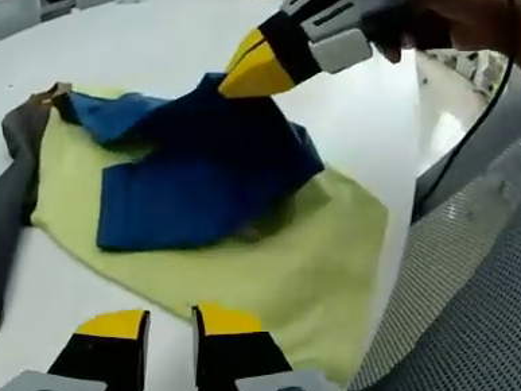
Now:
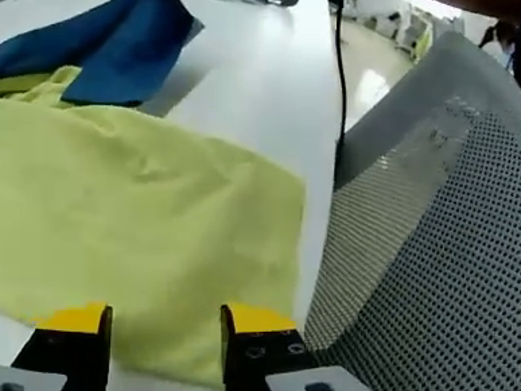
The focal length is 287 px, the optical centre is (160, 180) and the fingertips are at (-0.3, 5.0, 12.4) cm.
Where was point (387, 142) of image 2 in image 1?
[458, 184]
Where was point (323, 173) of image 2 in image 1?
[404, 205]
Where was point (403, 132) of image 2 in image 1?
[472, 177]
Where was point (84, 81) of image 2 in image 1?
[199, 102]
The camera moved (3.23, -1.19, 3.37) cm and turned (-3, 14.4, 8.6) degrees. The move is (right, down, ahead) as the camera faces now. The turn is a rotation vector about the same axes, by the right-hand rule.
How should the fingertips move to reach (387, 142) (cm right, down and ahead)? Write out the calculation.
Match in image 1: (458, 184)
Lens distortion: too large to triangulate
Estimated depth: about 19.5 cm
Right of the camera: about 20.2 cm
Down from the camera: about -3.4 cm
From the fingertips = (right, down, depth) - fingertips = (20.2, -3.4, 19.5) - (-0.3, 5.0, 12.4) = (20.5, -8.4, 7.1) cm
Is that point where the fingertips would close? no
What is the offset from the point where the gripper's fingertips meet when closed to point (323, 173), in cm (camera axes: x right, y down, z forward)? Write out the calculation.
Match in image 1: (404, 205)
Lens distortion: too large to triangulate
Estimated depth: about 21.0 cm
Right of the camera: about 13.5 cm
Down from the camera: about -0.6 cm
From the fingertips = (right, down, depth) - fingertips = (13.5, -0.6, 21.0) - (-0.3, 5.0, 12.4) = (13.8, -5.6, 8.6) cm
Is that point where the fingertips would close? no
